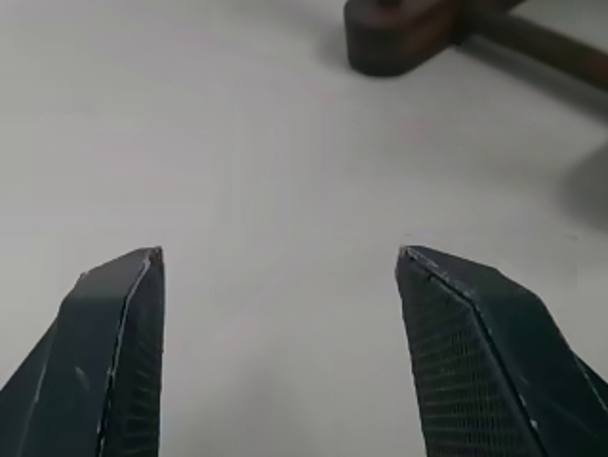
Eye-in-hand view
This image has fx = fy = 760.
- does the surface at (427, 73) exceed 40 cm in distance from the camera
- no
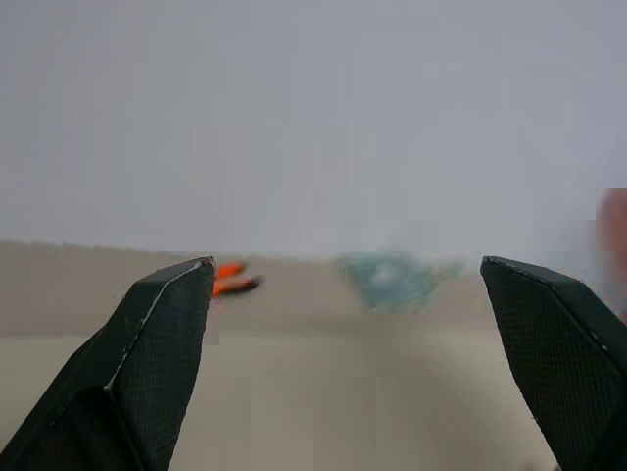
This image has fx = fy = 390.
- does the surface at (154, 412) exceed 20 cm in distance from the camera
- no
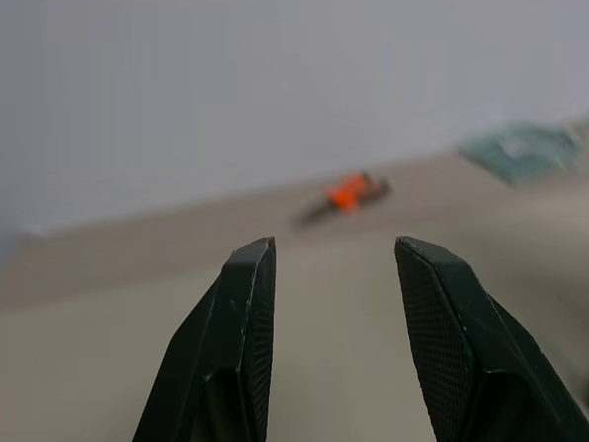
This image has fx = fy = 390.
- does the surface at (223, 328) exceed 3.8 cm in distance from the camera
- yes
